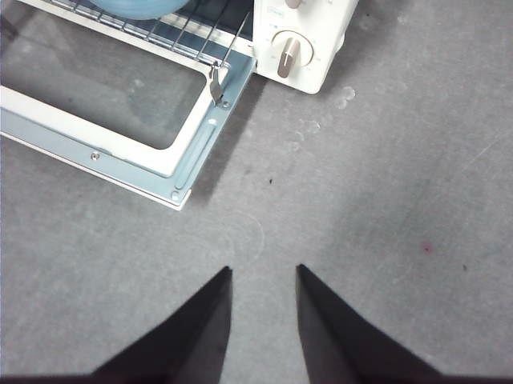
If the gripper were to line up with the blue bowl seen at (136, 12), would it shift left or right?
left
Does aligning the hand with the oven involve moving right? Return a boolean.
False
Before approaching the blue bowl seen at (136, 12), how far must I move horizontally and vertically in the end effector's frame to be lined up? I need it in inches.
4.0 left, 4.0 up
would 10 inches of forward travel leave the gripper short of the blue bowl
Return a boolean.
False
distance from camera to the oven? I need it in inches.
14.5
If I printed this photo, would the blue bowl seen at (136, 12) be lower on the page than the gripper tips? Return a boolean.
False
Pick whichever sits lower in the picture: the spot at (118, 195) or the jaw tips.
The jaw tips
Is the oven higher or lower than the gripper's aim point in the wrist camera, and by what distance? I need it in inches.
1.0 up
